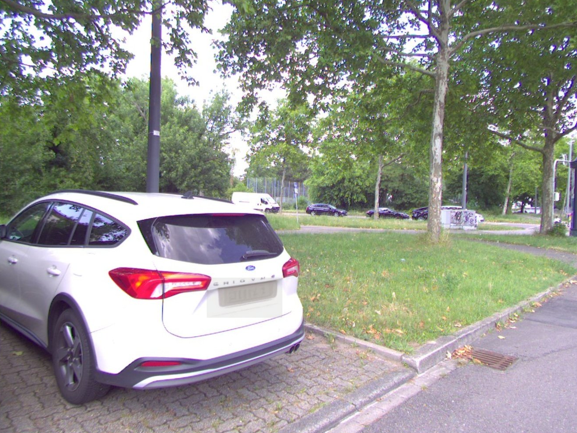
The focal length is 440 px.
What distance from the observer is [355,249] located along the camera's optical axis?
1135 cm

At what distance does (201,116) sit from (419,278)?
22.6 m

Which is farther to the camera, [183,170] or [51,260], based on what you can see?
[183,170]

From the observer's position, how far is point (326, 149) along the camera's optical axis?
38299mm

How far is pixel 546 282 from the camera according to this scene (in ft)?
27.6

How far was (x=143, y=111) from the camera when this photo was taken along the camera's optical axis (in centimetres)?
2779

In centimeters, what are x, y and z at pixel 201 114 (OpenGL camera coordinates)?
(-584, 656, -2858)

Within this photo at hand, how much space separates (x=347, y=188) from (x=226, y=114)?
3956cm

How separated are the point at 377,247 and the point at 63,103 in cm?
967

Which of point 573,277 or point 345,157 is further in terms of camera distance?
point 345,157

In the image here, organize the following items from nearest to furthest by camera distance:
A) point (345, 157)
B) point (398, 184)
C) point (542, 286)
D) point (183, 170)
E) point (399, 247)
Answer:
point (542, 286), point (399, 247), point (183, 170), point (345, 157), point (398, 184)

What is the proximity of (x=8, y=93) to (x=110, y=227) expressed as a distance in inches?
498

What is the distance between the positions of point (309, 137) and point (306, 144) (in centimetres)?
99

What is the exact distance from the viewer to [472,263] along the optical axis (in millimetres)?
9733

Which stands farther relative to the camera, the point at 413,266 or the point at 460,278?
the point at 413,266

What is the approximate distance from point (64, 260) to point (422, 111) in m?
16.4

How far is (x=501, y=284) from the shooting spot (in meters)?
7.53

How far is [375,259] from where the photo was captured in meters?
9.61

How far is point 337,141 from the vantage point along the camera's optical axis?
117 feet

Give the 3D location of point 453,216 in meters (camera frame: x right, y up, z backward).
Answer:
(11.79, 0.00, -32.37)

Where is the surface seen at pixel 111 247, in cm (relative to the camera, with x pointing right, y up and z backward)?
(-126, -21, -302)

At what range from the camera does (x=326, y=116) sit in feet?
119

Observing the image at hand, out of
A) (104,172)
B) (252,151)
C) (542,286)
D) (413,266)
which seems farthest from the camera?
(252,151)
